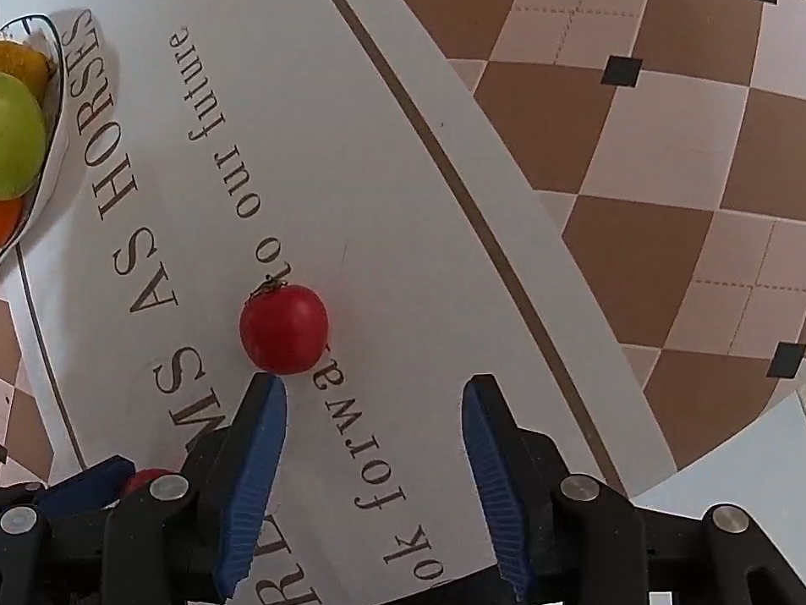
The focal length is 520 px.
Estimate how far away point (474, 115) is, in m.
0.181
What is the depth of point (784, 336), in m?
0.138
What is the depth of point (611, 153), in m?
0.165
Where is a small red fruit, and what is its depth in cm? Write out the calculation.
Position in the image: (283, 322)
Endpoints: (240, 317), (328, 339)
Size in pixels = sqrt((328 - 240)**2 + (339 - 317)**2) = 91 px
Physical size ~ 3.1 cm
Depth = focal length * physical size / size in pixels = 520 * 3.1 / 91 = 17.7 cm
